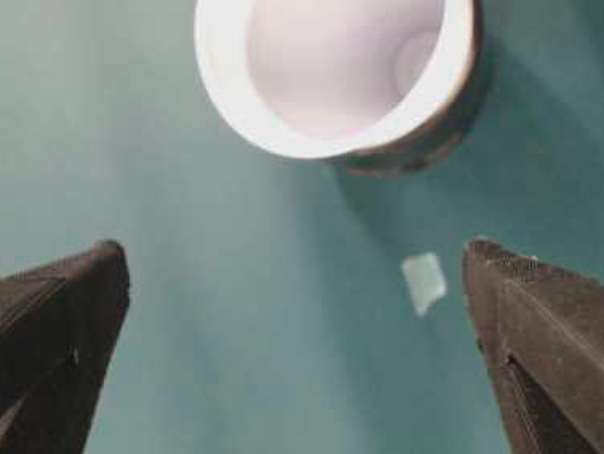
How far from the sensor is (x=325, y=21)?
1.088 ft

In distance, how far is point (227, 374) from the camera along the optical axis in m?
0.36

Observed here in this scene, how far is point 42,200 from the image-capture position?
0.38 metres

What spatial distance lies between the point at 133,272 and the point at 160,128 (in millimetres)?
53

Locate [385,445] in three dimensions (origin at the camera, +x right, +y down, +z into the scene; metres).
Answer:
(0.028, 0.073, 0.346)

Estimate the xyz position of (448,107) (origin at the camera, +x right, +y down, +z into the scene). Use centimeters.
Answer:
(4.3, -3.5, 30.9)

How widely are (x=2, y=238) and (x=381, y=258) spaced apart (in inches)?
5.57

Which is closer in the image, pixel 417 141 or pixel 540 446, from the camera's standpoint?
pixel 540 446

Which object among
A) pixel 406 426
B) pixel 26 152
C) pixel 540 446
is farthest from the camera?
pixel 26 152

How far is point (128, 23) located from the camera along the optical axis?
0.38 metres

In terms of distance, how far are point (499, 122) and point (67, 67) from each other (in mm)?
159

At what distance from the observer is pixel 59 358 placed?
128 millimetres

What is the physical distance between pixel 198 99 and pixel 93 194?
52 mm

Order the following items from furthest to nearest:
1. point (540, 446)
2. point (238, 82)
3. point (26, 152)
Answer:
point (26, 152), point (238, 82), point (540, 446)

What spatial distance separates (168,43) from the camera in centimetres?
37.8

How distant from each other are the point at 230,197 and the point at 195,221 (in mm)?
15

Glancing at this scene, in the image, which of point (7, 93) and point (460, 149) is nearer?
point (460, 149)

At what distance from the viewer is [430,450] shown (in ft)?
1.12

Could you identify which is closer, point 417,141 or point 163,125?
point 417,141

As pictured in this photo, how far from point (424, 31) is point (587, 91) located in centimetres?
5.8

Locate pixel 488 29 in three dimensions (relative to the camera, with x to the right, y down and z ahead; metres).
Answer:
(0.063, -0.067, 0.353)

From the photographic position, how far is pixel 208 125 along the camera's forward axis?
372mm

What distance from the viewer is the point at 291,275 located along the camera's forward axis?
36.0 cm
